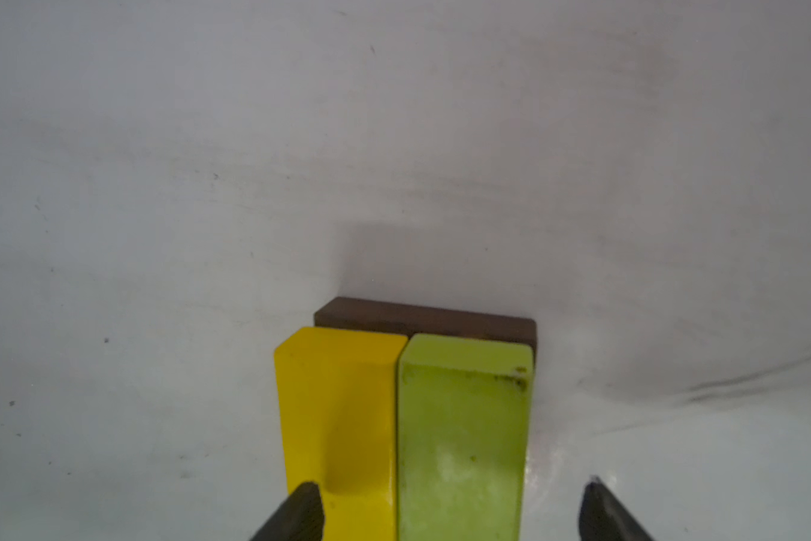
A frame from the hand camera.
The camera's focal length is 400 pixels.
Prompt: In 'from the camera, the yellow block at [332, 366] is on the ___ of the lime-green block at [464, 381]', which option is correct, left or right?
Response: Left.

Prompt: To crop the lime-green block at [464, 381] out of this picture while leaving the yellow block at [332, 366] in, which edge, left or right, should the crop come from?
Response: Right.

